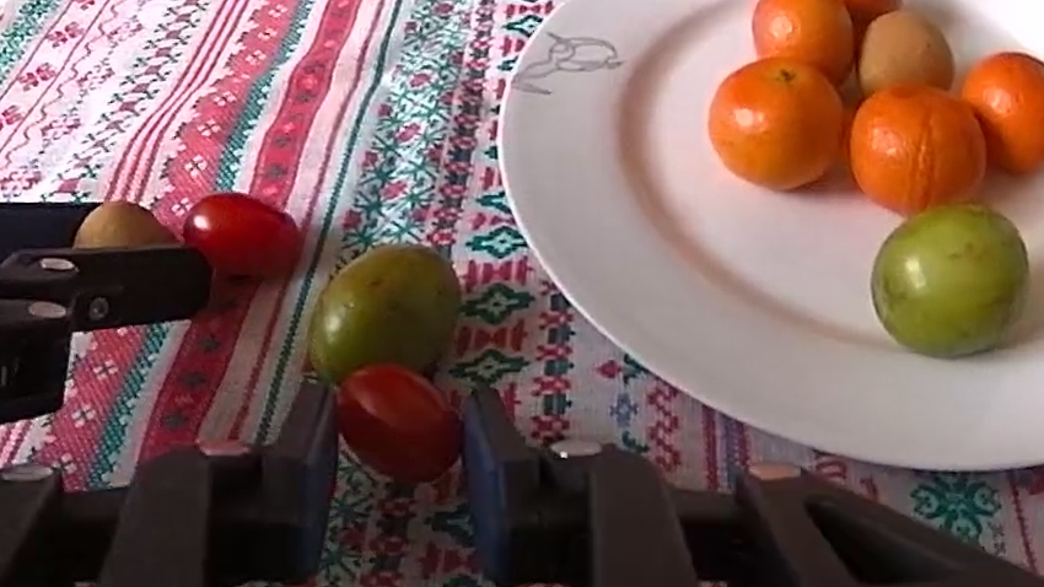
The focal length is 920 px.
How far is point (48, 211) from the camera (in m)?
0.228
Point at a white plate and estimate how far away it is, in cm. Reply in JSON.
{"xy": [603, 227], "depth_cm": 20.0}
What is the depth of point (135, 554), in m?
0.073
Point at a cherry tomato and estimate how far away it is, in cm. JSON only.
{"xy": [237, 233], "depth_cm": 22.0}
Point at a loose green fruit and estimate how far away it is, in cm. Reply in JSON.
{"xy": [387, 310], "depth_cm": 18.5}
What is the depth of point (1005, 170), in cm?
18.6
